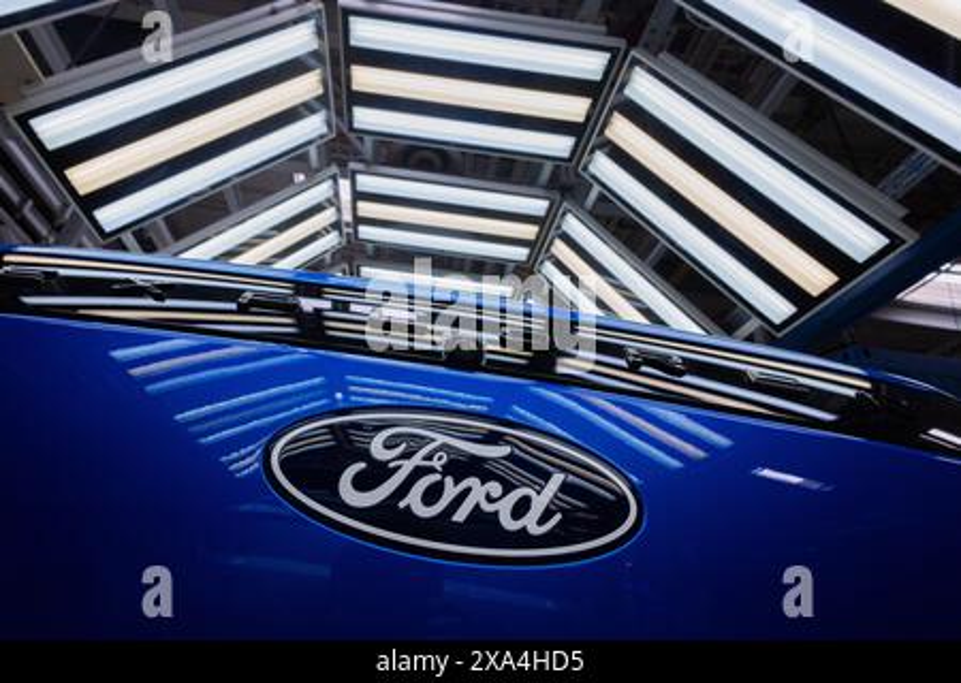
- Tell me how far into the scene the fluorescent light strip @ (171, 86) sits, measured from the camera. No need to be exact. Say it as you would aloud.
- Ten feet
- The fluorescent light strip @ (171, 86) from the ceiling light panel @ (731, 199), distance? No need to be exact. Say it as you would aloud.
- Eight feet
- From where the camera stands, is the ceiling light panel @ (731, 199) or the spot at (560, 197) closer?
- The ceiling light panel @ (731, 199)
